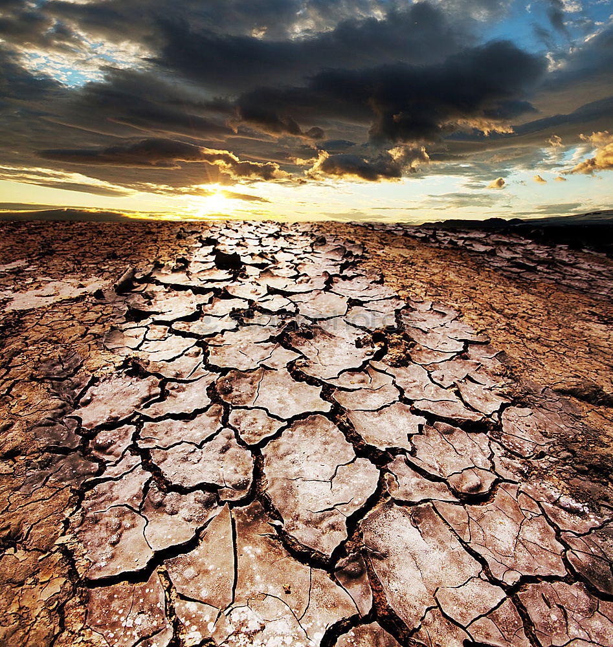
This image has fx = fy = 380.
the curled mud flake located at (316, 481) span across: 200 millimeters
